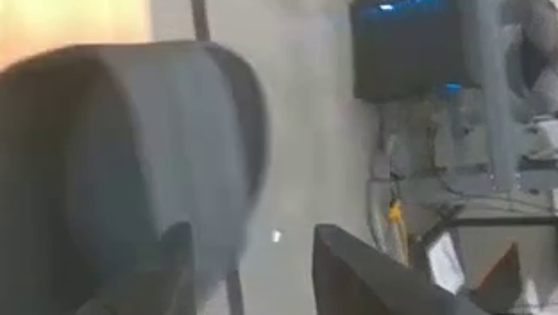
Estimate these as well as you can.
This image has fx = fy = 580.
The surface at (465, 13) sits 253 cm from the camera.
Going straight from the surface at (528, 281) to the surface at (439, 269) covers 132 cm.
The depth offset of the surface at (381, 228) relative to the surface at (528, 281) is -128 cm.
